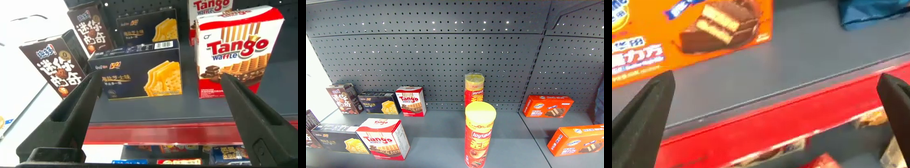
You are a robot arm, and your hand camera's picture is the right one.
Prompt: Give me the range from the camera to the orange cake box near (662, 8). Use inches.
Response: 8.6 inches

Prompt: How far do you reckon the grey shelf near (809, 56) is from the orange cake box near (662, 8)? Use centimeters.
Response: 14.4 centimeters

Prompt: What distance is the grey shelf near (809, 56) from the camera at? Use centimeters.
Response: 27.1 centimeters

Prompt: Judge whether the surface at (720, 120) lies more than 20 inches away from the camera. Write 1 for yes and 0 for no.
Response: 0

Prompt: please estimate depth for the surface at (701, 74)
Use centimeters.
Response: 25.6 centimeters

